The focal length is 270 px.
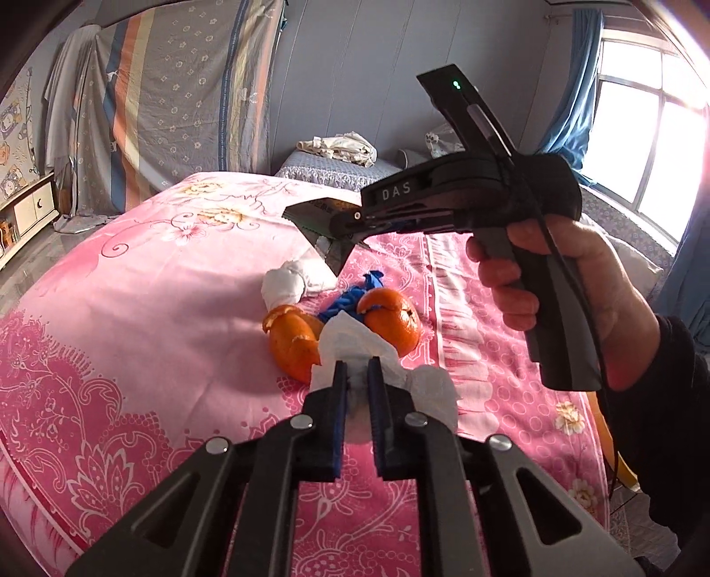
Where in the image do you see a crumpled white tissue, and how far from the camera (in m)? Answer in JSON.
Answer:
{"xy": [355, 346], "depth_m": 0.130}

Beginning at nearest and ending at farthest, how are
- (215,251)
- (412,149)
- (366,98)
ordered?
(215,251), (366,98), (412,149)

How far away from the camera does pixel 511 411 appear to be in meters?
0.19

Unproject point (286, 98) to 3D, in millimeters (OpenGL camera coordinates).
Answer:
(-518, 1525, -1582)

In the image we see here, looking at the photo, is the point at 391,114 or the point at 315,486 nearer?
the point at 315,486

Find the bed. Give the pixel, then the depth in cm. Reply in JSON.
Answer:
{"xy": [147, 284], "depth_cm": 21.4}

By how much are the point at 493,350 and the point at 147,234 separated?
0.44 metres

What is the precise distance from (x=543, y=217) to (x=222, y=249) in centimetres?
30.6

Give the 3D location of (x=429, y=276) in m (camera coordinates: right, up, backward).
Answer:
(0.094, 0.032, -0.336)

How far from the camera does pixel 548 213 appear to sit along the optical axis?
0.338ft

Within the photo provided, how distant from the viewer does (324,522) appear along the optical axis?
0.11 m

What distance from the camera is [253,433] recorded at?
14.5 centimetres

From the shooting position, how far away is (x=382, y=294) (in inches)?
8.49

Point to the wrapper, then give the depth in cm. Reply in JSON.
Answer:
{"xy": [315, 213], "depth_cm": 21.2}

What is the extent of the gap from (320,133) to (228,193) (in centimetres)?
177.6

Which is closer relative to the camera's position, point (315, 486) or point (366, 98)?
point (315, 486)

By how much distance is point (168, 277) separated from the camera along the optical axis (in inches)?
9.08

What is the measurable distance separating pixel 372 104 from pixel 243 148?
3.464 ft

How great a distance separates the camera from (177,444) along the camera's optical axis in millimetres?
120

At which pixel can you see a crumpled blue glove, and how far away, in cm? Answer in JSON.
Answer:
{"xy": [351, 302], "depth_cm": 23.2}

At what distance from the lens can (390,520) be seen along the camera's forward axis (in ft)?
0.38
